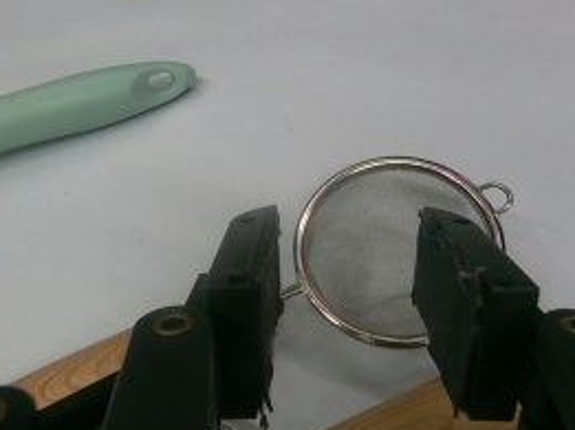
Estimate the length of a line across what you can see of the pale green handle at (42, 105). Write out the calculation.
Actual size ~ 2.3 cm
Edges: (38, 87), (52, 138)
Size in the image = sqrt((52 - 38)**2 + (138 - 87)**2) = 53 px
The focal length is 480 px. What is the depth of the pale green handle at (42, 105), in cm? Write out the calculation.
Depth = focal length * actual size / size in the image = 480 * 2.3 / 53 = 20.8 cm
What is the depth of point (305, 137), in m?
0.221
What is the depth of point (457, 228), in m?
0.097
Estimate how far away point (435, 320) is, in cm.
9.3
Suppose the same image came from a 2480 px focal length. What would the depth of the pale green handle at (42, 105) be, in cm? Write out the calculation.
Depth = focal length * actual size / size in the image = 2480 * 2.3 / 53 = 107.6 cm
